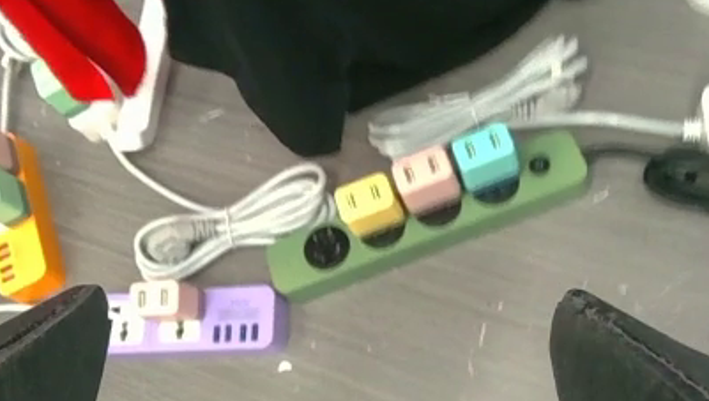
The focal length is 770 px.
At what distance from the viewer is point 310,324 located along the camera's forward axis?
1.958ft

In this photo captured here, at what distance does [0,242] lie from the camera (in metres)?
0.66

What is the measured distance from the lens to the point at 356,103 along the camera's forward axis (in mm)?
639

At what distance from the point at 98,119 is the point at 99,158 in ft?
0.13

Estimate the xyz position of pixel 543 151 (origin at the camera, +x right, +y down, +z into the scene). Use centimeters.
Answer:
(13.9, -3.6, 56.6)

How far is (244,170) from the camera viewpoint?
661 mm

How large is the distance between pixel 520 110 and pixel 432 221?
0.380 feet

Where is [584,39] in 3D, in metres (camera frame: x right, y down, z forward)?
(0.185, -0.130, 0.622)

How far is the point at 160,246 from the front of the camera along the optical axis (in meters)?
0.61

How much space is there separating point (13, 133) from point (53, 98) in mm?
114

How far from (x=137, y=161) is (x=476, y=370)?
14.02 inches

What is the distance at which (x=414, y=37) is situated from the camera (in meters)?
0.54

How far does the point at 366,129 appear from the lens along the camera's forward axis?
2.110 feet

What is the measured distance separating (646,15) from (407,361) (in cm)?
33.3

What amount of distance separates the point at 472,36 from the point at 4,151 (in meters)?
0.42

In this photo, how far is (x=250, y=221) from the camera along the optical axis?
2.028ft

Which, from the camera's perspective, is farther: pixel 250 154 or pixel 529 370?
pixel 250 154

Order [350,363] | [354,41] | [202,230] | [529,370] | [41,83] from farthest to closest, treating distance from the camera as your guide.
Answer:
[41,83]
[202,230]
[350,363]
[529,370]
[354,41]

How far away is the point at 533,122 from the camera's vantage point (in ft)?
1.94

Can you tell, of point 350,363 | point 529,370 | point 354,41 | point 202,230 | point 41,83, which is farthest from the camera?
point 41,83

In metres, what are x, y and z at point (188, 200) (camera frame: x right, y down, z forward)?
(-0.143, 0.000, 0.654)

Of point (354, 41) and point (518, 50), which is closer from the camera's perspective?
point (354, 41)

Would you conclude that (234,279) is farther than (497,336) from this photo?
Yes
